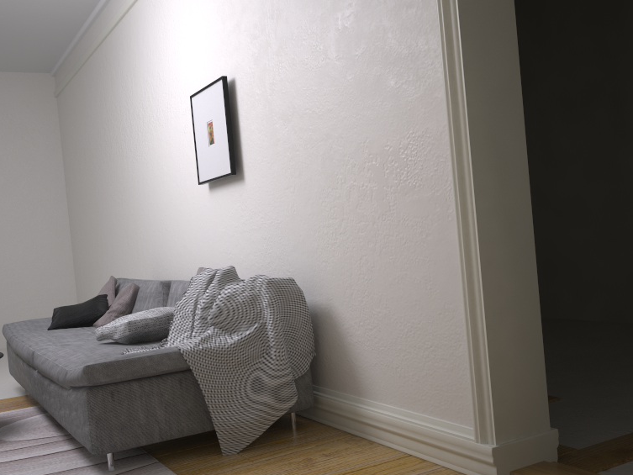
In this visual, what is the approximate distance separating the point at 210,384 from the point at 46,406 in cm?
132

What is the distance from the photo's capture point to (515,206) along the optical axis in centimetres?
270

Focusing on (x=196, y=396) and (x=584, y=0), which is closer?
(x=196, y=396)

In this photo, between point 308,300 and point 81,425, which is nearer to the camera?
point 81,425

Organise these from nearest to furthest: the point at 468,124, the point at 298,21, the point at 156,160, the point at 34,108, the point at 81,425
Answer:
the point at 468,124 < the point at 81,425 < the point at 298,21 < the point at 156,160 < the point at 34,108

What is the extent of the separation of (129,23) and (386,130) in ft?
12.5

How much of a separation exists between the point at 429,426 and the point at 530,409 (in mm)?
420

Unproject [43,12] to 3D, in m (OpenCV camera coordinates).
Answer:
(-2.48, -2.05, 6.90)

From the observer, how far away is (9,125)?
29.1ft

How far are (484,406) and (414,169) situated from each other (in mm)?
938

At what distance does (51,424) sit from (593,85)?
16.1 feet

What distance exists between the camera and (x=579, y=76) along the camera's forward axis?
636cm

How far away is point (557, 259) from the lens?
672 centimetres

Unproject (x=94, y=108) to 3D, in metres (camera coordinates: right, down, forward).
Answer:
(-2.20, -1.28, 7.48)

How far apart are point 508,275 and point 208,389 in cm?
144

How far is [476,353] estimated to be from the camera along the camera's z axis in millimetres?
2643

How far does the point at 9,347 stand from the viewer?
18.1 ft

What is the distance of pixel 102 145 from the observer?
7.34 metres

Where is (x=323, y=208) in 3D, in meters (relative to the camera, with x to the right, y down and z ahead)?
(0.03, -0.14, 3.58)

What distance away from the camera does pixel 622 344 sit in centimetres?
517

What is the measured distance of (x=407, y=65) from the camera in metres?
2.90

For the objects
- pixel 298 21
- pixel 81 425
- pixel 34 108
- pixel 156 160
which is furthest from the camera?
pixel 34 108

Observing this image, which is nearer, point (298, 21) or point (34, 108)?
point (298, 21)
